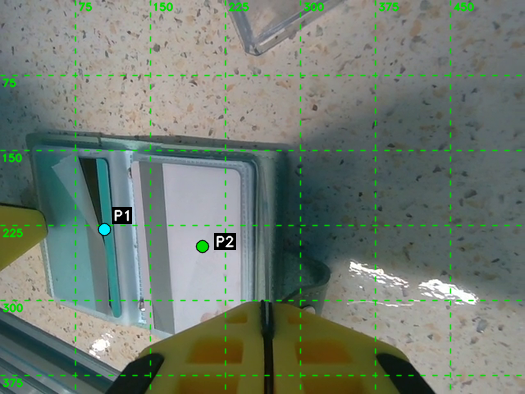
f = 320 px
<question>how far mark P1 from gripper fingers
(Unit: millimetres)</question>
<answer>109 mm</answer>
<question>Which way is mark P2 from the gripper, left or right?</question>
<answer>left</answer>
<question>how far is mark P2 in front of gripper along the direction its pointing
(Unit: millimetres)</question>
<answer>48 mm</answer>
